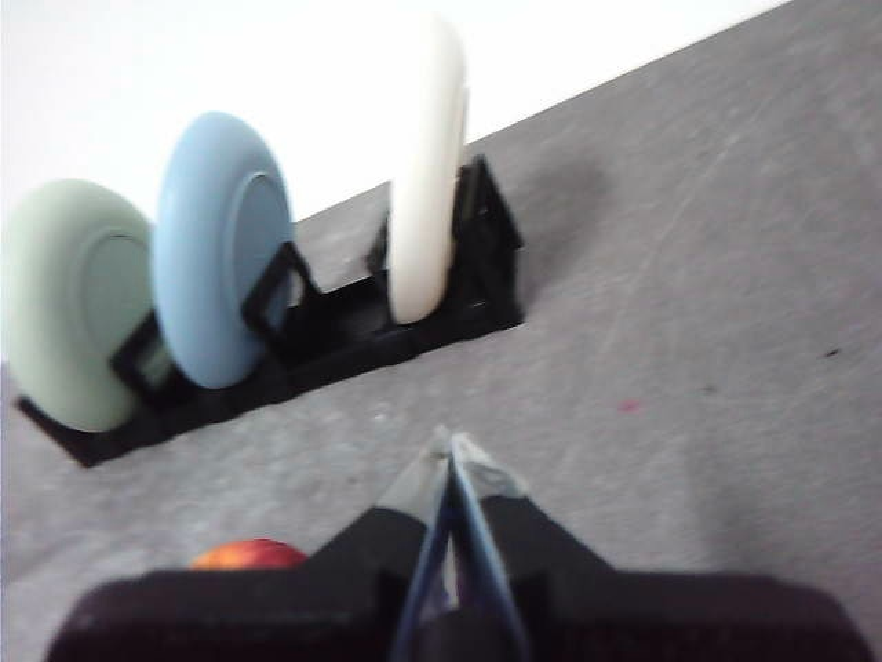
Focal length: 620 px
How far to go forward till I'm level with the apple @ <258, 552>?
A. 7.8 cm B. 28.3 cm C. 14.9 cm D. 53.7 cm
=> A
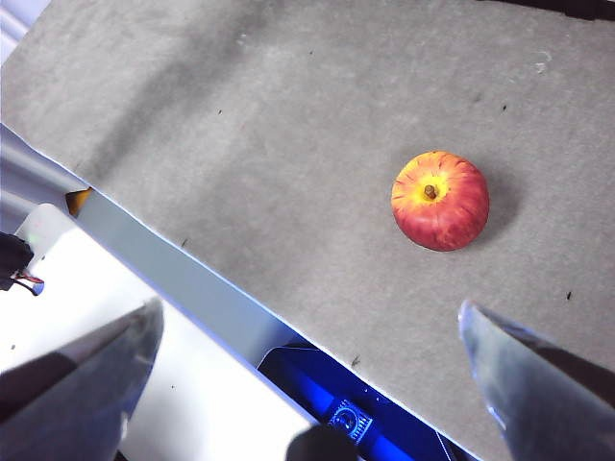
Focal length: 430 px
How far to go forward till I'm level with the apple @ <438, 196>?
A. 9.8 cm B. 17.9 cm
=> B
